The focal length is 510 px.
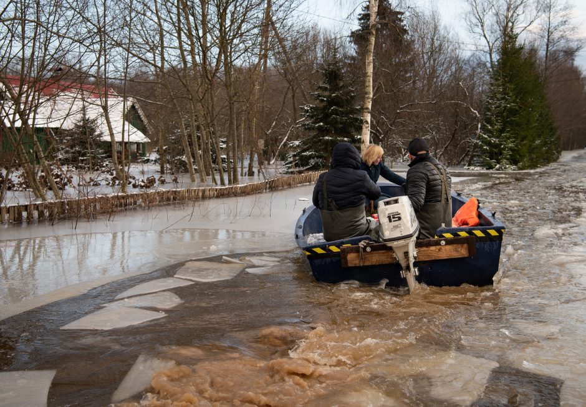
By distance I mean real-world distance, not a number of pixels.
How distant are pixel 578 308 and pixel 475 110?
34442mm

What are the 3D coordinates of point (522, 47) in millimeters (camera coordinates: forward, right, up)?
(30344, 13542, 9187)

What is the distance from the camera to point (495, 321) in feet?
15.0

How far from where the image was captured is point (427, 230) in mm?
5801

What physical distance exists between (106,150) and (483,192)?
21.4 meters

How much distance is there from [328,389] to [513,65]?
104ft

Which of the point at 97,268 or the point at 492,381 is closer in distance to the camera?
the point at 492,381

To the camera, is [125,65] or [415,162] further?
[125,65]

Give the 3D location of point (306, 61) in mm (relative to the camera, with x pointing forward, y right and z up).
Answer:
(23781, 619, 6567)

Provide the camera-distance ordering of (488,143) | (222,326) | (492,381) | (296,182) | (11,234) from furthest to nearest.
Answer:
(488,143) > (296,182) > (11,234) > (222,326) > (492,381)

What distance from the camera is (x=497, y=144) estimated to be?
98.7 feet

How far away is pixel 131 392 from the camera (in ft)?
10.7

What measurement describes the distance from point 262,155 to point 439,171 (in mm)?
14831

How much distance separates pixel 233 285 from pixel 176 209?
6.57 meters

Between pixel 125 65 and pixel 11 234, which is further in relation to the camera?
pixel 125 65

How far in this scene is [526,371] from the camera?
3539 mm

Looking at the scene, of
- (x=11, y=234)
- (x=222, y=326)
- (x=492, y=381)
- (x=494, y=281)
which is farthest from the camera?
(x=11, y=234)

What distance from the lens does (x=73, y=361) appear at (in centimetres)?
378

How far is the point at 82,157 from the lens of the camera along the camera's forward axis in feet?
74.9

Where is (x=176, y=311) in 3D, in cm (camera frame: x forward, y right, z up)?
(499, -113, -105)

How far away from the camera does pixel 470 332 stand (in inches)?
170

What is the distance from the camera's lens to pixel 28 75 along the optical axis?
29.3 ft

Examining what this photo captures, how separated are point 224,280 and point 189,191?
24.9 ft
